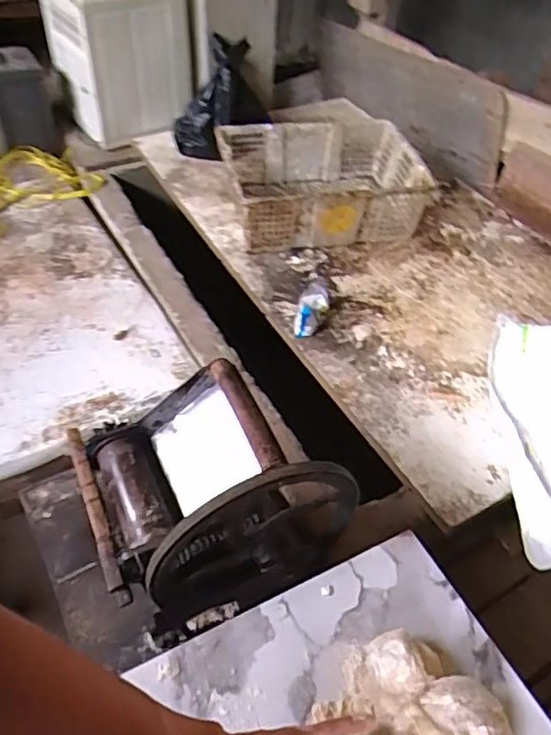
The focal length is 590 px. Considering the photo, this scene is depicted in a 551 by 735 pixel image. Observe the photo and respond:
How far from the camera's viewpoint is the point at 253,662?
1.967 feet

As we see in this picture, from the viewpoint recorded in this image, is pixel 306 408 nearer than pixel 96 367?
No

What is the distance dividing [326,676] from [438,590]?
154mm

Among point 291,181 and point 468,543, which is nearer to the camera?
point 468,543

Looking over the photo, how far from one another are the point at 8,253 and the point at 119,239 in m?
0.24

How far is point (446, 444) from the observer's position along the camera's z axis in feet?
3.42

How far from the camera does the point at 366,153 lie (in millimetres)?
1556

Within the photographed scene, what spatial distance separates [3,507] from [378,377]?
71.9 centimetres

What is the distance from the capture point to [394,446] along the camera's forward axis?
103.0 centimetres

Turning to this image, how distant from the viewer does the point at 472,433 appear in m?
1.06

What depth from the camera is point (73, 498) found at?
36.79 inches

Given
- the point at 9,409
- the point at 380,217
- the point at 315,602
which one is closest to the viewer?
the point at 315,602

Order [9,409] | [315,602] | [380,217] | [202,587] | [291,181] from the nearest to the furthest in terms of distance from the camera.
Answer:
[315,602] → [202,587] → [9,409] → [380,217] → [291,181]

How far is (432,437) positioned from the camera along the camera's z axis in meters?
1.05

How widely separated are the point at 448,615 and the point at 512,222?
1177 mm

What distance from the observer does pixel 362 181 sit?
5.214 feet

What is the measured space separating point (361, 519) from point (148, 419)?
0.42m

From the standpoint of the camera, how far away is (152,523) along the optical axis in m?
0.68

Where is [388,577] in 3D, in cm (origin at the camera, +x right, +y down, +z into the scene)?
(12.6, 23.2, 66.4)

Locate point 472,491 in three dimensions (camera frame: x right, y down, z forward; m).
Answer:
(0.325, 0.203, 0.983)

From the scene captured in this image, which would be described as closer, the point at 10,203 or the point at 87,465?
the point at 87,465

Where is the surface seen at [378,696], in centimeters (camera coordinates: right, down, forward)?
(9.5, 30.1, 55.5)

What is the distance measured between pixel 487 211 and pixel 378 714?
1.33 metres
